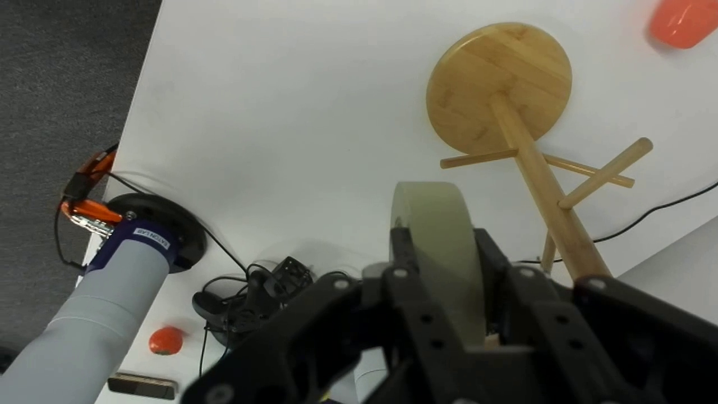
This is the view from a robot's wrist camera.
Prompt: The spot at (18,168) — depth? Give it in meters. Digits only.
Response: 1.506

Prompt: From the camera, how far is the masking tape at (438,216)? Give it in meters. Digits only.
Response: 0.162

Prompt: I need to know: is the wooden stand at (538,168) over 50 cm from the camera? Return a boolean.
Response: False

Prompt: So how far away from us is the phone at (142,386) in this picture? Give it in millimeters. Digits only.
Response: 912

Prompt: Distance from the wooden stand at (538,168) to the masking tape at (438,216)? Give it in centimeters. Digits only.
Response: 21.7

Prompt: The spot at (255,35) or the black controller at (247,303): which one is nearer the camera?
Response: spot at (255,35)

